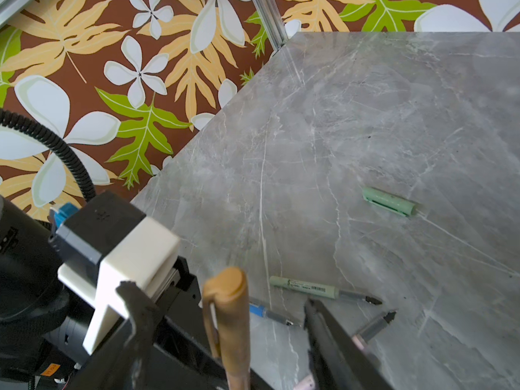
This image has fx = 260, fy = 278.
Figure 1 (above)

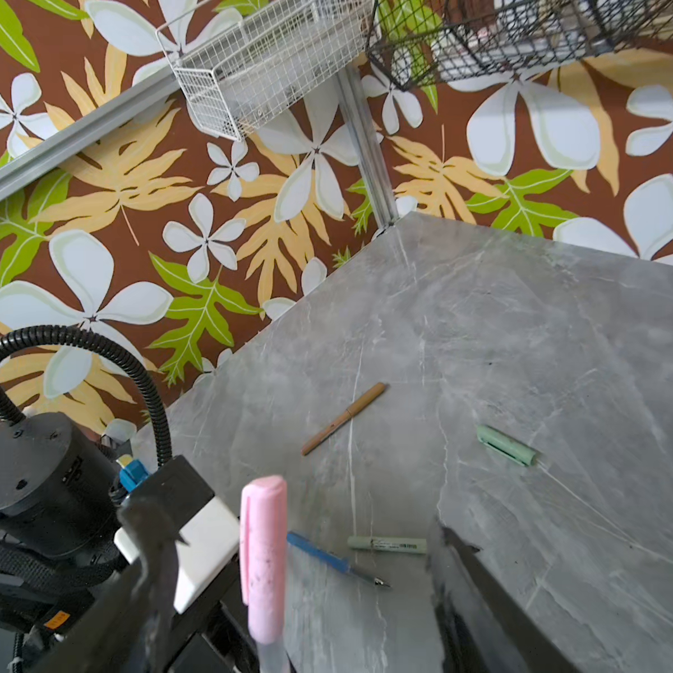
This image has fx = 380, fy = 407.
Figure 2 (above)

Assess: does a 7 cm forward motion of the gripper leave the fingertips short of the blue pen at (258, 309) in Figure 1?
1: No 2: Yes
2
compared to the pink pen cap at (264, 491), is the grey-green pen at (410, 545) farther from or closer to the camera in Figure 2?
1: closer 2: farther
2
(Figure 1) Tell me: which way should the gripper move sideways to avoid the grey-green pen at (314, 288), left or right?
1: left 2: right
1
